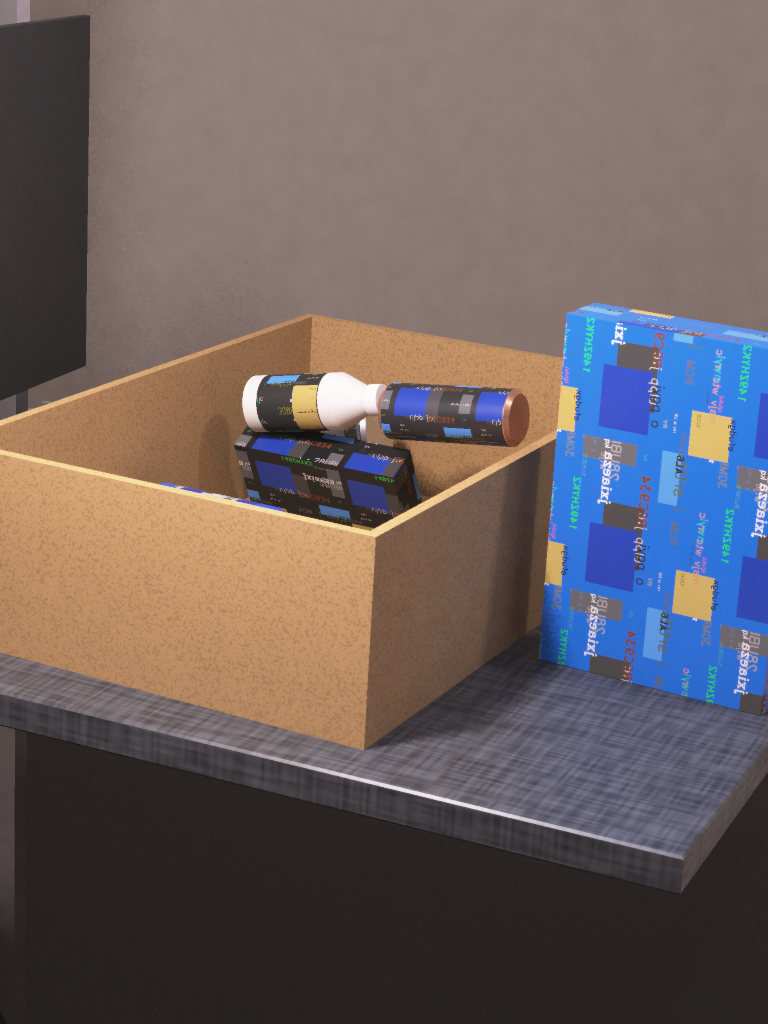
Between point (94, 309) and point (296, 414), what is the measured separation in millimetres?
2261

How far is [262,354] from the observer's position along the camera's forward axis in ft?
7.229

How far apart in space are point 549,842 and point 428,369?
0.772 m

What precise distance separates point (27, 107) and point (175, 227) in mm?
2231

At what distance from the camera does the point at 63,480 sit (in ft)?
5.693

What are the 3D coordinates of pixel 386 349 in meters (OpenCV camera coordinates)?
(0.003, -0.166, 2.249)

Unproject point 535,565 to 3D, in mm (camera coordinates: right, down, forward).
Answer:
(131, 46, 1905)

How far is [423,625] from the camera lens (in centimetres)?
171.8

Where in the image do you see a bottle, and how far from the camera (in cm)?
[308,402], 206.0 cm

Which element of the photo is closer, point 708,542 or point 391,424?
point 708,542

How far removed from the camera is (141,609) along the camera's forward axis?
5.679 ft

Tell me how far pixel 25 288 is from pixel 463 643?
57.7cm

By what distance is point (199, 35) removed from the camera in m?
4.133

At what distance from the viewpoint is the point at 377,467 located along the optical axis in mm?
2061

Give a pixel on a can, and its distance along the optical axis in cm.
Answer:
(454,414), 200.2 cm

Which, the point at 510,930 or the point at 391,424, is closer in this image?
the point at 391,424

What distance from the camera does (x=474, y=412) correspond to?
199.3cm

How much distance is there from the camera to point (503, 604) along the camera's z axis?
1.857 metres

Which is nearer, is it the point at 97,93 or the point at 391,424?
the point at 391,424
